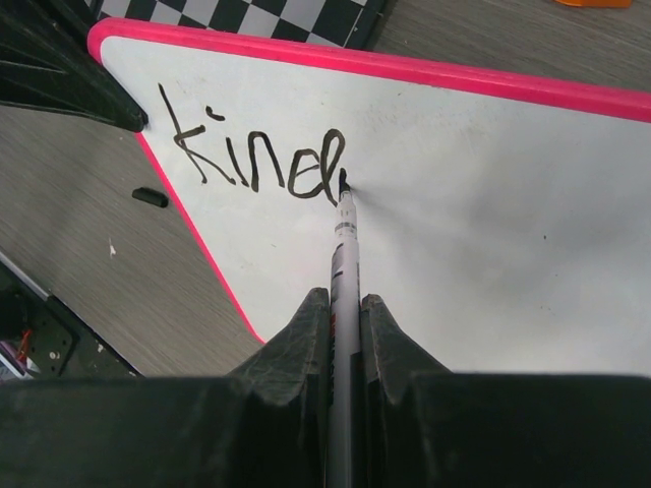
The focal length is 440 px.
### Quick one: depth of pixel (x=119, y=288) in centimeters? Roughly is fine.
52 cm.

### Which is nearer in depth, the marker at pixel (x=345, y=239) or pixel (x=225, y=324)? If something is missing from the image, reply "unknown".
The marker at pixel (x=345, y=239).

